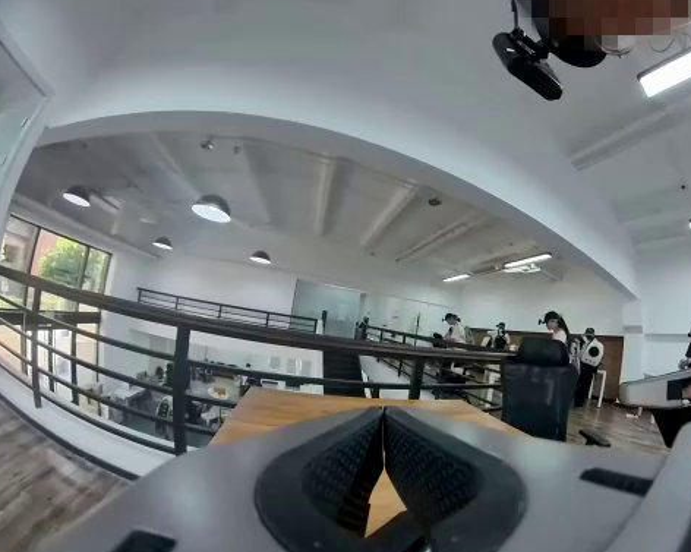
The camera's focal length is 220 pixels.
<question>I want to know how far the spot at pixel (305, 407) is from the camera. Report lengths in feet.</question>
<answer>2.3</answer>
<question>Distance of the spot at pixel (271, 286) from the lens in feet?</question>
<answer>21.0</answer>
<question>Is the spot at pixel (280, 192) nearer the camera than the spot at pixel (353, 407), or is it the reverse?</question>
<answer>spot at pixel (353, 407)</answer>
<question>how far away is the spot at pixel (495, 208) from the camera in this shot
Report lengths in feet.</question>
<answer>5.0</answer>
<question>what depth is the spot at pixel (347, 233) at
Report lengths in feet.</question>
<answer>20.6</answer>
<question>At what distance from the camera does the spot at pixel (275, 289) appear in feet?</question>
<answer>21.1</answer>
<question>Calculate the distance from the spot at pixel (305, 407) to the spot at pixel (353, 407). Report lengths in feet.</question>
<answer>0.6</answer>
